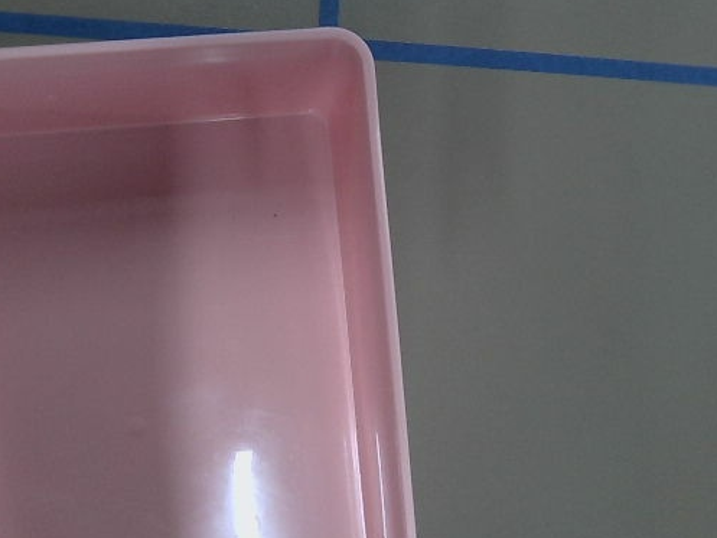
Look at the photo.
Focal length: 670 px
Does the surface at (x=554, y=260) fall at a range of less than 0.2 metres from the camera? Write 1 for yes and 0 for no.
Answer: 0
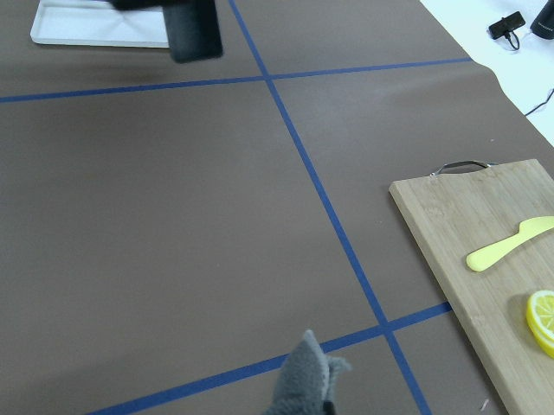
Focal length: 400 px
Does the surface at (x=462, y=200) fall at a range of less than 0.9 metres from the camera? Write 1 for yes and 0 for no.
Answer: 1
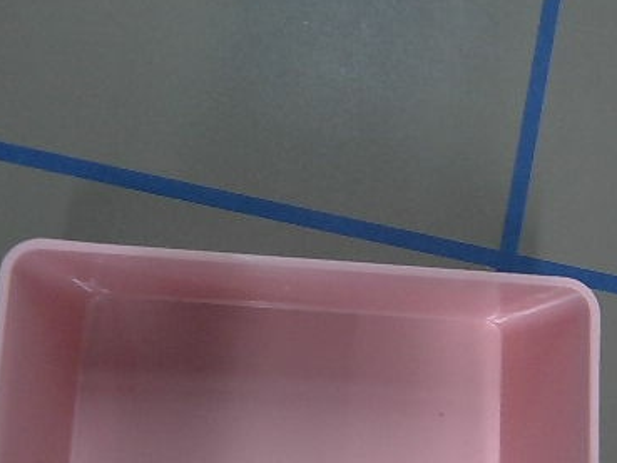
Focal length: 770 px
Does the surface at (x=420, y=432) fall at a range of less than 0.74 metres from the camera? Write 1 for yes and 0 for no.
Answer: 1
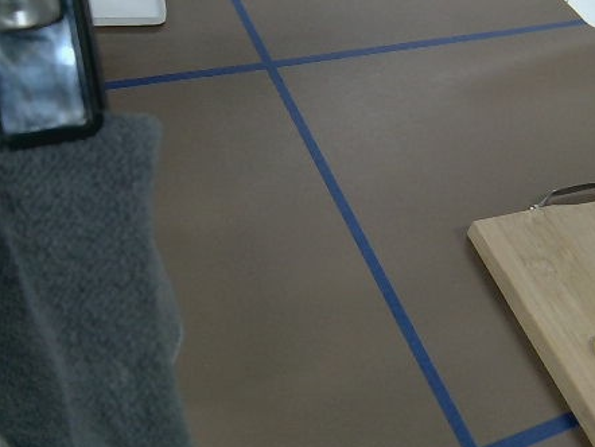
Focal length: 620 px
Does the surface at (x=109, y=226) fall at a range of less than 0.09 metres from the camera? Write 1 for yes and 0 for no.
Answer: 0
